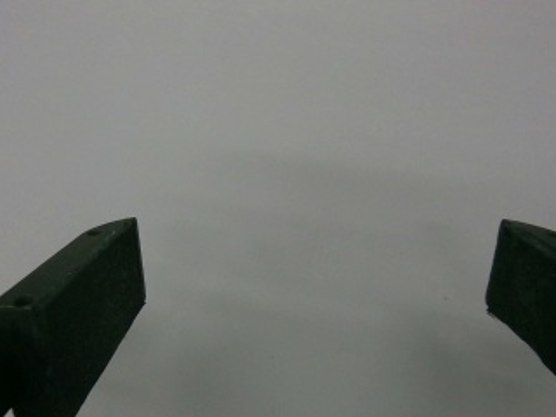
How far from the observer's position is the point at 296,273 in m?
0.12

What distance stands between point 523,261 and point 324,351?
56mm

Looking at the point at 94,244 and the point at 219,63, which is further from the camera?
the point at 219,63

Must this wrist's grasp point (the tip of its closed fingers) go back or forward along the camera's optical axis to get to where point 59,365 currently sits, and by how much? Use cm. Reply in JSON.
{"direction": "back", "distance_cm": 5.6}

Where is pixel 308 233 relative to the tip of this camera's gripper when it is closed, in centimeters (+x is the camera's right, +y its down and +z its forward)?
(0.1, 0.2, 1.9)

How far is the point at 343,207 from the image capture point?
0.452ft

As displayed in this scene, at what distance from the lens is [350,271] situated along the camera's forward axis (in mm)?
121

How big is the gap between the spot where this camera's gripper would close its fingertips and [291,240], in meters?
0.02

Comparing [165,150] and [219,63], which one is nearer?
[165,150]

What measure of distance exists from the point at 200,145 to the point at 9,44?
0.15 metres

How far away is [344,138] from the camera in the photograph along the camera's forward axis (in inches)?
6.32

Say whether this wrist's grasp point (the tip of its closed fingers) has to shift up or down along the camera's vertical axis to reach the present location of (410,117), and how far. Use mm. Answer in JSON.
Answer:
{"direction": "up", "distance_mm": 47}

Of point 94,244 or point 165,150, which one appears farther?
point 165,150

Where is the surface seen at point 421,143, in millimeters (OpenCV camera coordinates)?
(60, -27, 158)

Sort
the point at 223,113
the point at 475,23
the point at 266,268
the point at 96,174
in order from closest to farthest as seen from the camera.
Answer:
the point at 266,268 < the point at 96,174 < the point at 223,113 < the point at 475,23

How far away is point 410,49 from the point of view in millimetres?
204

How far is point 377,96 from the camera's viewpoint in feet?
0.58

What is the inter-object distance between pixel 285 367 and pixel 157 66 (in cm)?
16.4

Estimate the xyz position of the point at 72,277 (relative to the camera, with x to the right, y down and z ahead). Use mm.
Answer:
(-32, 11, 59)

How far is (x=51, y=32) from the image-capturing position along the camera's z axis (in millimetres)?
222

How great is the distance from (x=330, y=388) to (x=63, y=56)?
212mm

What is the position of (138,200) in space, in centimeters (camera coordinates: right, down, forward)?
(-5.2, -0.3, 14.1)

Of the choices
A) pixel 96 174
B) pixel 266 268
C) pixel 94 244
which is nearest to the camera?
pixel 94 244

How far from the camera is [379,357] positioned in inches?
4.13

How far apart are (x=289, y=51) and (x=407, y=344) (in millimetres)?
160

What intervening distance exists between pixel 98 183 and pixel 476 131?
159 mm

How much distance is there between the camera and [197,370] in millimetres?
104
